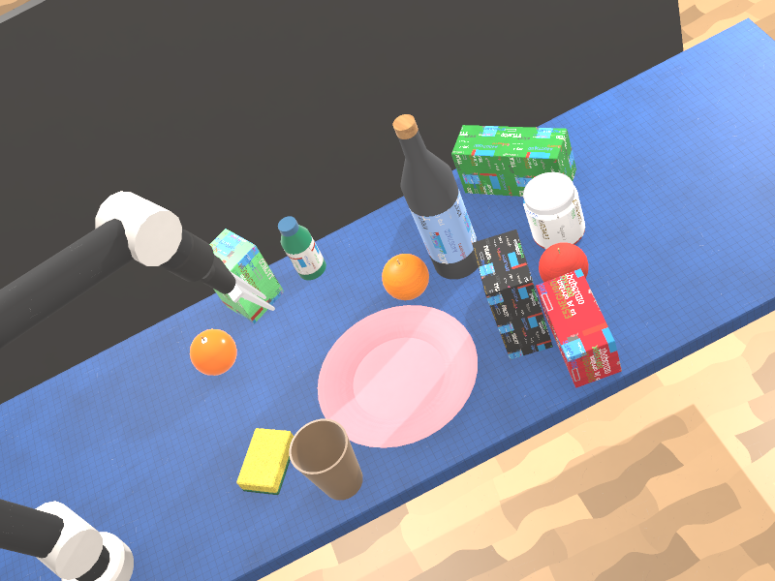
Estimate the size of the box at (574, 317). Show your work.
Real size ≈ 15.0 cm
Edges: (558, 277), (600, 378)
Apparent size = √((600 − 558)² + (378 − 277)²) = 109 px
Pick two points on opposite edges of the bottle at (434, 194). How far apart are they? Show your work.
Real size ≈ 7.2 cm
Edges: (409, 205), (456, 186)
Apparent size = √((456 − 409)² + (205 − 186)²) = 51 px
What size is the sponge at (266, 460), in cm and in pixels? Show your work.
Real size ≈ 9.2 cm
Edges: (256, 491), (276, 430)
Apparent size = √((276 − 256)² + (491 − 430)²) = 64 px
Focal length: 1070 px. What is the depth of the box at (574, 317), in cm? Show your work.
Distance = focal length × real size ÷ apparent size = 1070 × 15.0 ÷ 109 = 147.2 cm
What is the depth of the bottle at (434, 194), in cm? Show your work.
Distance = focal length × real size ÷ apparent size = 1070 × 7.2 ÷ 51 = 151.1 cm
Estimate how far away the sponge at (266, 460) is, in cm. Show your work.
Distance = focal length × real size ÷ apparent size = 1070 × 9.2 ÷ 64 = 153.8 cm
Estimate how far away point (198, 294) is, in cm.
211.5
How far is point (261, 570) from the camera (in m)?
1.447
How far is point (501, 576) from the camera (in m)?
2.094
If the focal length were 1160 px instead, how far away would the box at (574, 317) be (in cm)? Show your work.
Distance = focal length × real size ÷ apparent size = 1160 × 15.0 ÷ 109 = 159.6 cm
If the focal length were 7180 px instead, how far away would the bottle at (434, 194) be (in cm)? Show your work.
Distance = focal length × real size ÷ apparent size = 7180 × 7.2 ÷ 51 = 1013.6 cm
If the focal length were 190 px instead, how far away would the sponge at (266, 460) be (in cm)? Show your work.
Distance = focal length × real size ÷ apparent size = 190 × 9.2 ÷ 64 = 27.3 cm
